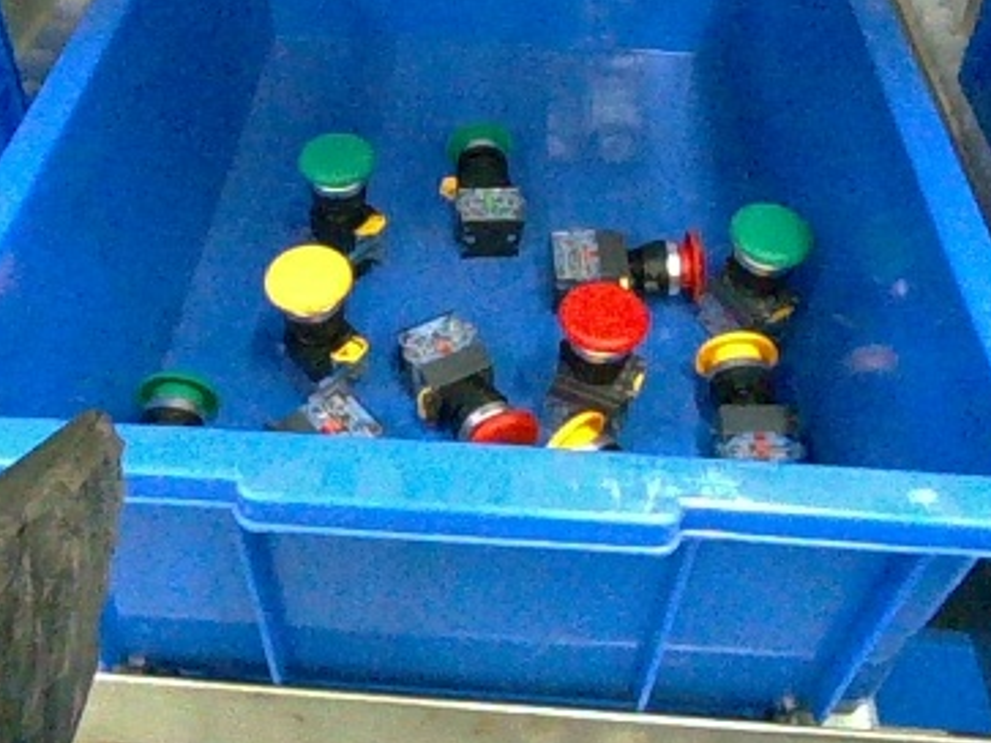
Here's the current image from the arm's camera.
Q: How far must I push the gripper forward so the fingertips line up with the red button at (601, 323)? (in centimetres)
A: About 32.0cm.
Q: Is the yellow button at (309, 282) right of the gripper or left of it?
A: Left.
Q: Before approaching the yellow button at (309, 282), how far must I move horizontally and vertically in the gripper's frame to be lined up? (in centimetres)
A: Left: 7.8cm / down: 21.8cm.
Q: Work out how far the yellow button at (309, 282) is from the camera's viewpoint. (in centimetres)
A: About 51.5cm.
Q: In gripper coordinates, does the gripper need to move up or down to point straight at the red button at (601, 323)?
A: Down.
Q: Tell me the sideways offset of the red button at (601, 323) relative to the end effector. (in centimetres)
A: Right: 5.6cm.
